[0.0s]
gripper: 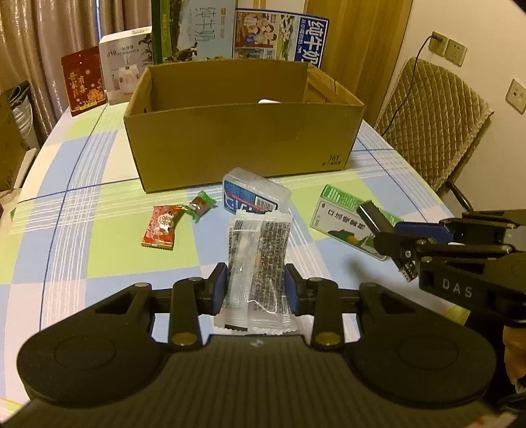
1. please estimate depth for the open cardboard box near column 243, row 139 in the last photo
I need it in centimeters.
Roughly 31.6 cm.
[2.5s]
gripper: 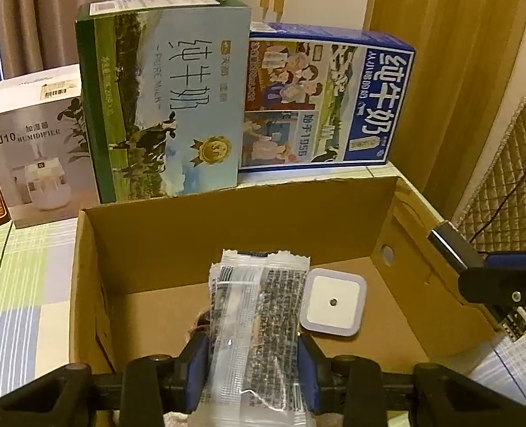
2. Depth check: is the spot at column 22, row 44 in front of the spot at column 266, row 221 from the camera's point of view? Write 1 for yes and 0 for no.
0
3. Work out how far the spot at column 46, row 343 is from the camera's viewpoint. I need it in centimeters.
The depth is 34.3 cm.
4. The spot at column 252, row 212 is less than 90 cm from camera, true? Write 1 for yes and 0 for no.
1
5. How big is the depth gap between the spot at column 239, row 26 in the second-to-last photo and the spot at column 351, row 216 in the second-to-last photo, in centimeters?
The spot at column 239, row 26 in the second-to-last photo sits 24.3 cm further back.
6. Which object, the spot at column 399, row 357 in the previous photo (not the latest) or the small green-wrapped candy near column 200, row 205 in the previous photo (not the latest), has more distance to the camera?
The small green-wrapped candy near column 200, row 205 in the previous photo (not the latest) is more distant.
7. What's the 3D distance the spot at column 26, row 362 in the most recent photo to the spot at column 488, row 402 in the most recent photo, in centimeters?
Best guess: 40.9 cm.
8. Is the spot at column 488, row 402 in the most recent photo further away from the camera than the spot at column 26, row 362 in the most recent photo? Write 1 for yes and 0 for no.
0
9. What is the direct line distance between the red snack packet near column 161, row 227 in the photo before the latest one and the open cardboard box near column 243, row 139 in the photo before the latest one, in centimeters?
15.6 cm or so.
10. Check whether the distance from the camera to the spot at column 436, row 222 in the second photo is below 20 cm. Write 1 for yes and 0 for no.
0
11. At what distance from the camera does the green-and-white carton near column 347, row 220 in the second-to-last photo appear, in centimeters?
28.9 cm, roughly.
